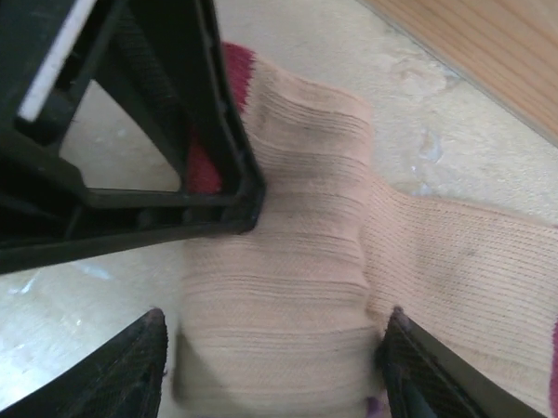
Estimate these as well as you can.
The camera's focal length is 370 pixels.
Input: Estimate the distance between the camera and the spot at pixel column 81, row 123. Use centimetres.
Output: 13.1 centimetres
Input: Which is at less depth: the spot at pixel column 102, row 335 or the spot at pixel column 244, row 350?
Output: the spot at pixel column 244, row 350
Input: Kindly provide the distance between the spot at pixel column 146, row 279 and the spot at pixel column 102, row 335. Use centimetres.
Output: 2.1 centimetres
Input: Is the spot at pixel column 146, row 279 in front of the spot at pixel column 508, row 113, as seen from the camera? Write 1 for yes and 0 for no.
Output: 1
